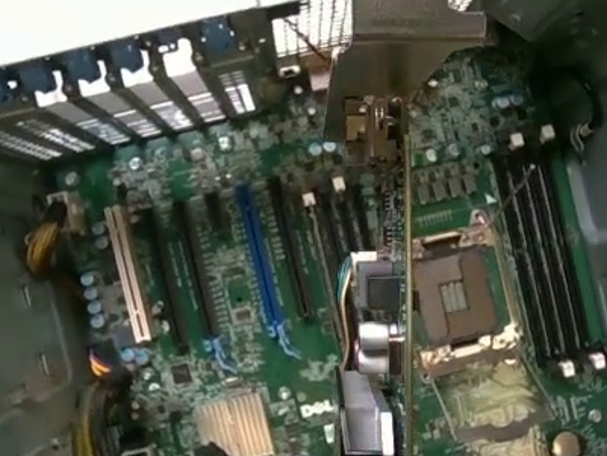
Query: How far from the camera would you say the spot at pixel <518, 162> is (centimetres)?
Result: The camera is 38.3 cm from the spot at pixel <518, 162>.
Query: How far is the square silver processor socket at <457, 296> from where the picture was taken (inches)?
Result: Estimated at 15.0 in.
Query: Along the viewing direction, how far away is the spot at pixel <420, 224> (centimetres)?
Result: 38.5 cm from the camera.
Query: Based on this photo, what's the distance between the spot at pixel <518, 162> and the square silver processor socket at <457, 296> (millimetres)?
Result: Approximately 95 mm.
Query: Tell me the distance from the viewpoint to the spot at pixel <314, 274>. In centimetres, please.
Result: Close to 38.4 cm.
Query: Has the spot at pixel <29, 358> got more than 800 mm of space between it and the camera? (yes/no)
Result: No.
